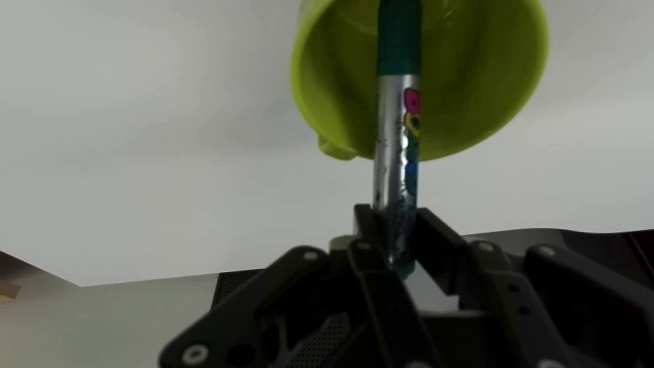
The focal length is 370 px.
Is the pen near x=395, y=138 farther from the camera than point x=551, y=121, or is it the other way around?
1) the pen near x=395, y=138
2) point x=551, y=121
2

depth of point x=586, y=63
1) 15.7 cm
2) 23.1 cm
2

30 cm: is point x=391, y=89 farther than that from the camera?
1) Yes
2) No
2

